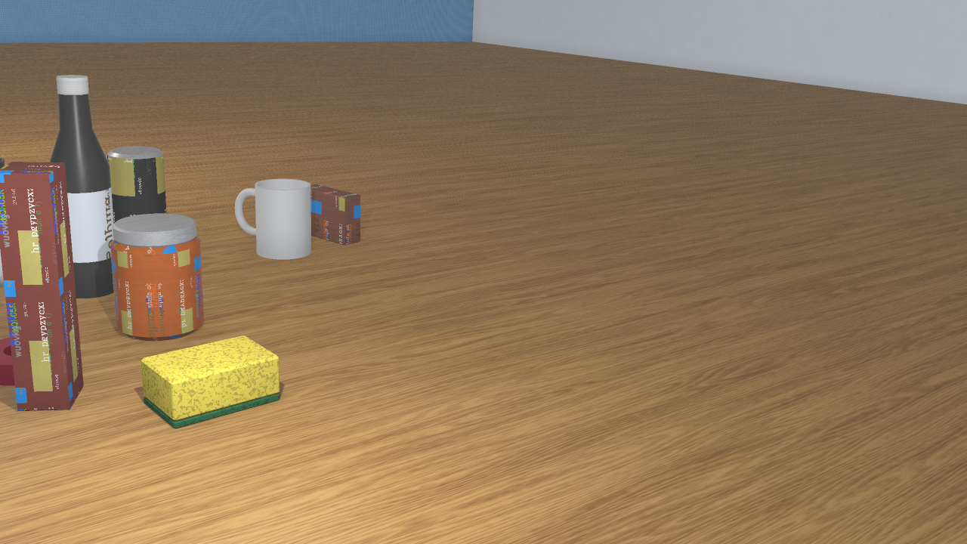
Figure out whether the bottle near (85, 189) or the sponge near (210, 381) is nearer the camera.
The sponge
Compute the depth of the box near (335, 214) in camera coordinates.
Around 1265 mm
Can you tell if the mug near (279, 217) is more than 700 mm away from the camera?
Yes
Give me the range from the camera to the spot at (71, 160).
Around 982 mm
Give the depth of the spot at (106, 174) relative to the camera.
Around 1008 mm
